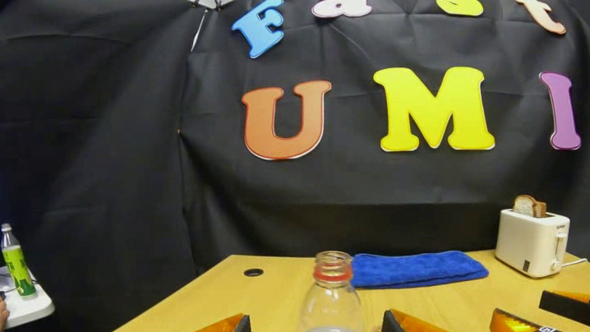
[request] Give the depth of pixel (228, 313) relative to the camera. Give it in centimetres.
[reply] 39.7 cm.
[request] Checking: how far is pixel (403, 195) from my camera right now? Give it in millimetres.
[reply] 664 mm.
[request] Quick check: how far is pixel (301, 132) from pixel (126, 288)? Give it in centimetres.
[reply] 78.7 cm.
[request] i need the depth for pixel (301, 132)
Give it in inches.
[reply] 31.1 in.
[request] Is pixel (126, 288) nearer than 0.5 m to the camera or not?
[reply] No.
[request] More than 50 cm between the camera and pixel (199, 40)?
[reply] Yes.
